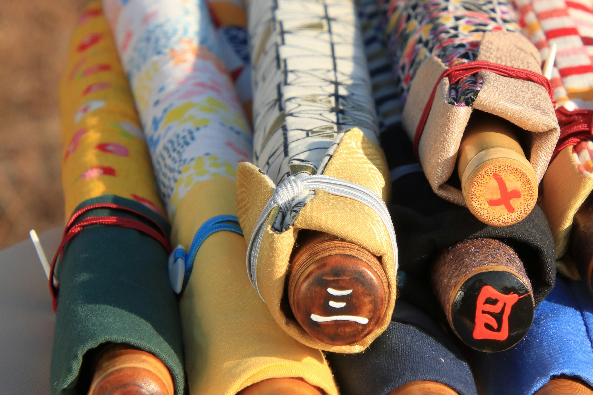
### depth of the bamboo end cap at (336, 291)
The depth is 303 mm.

### depth of the rolled fabric bundle at (209, 214)
The depth is 361 mm.

### depth of the point at (453, 233)
The depth is 326 mm.

### depth of the blue cord tie at (188, 259)
The depth is 356 mm.

### depth of the silver elastic cord at (298, 200)
The depth is 312 mm.

### depth of the red cord tie at (468, 71)
The depth is 335 mm.

### Work out which of the point at (590, 356) and the point at (100, 60) is closer to the camera.
The point at (590, 356) sits closer.

### What's the camera depth reading for the point at (425, 243)?
330 mm or so.

